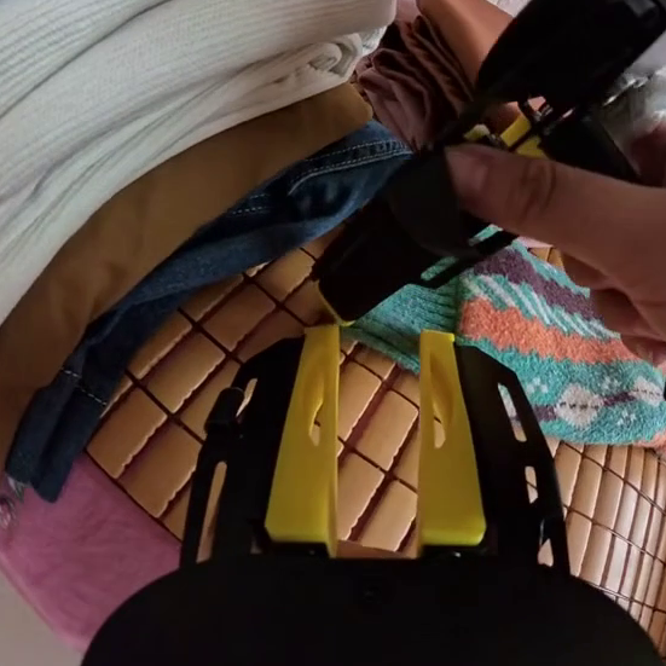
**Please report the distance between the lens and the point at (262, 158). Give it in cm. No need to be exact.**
Its depth is about 18 centimetres.

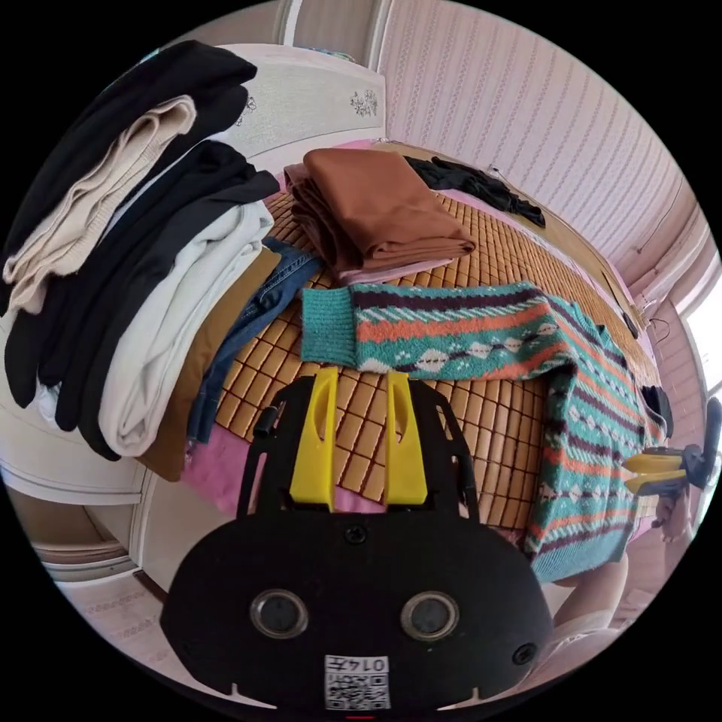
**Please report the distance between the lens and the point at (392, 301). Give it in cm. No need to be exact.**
Its depth is about 37 centimetres.

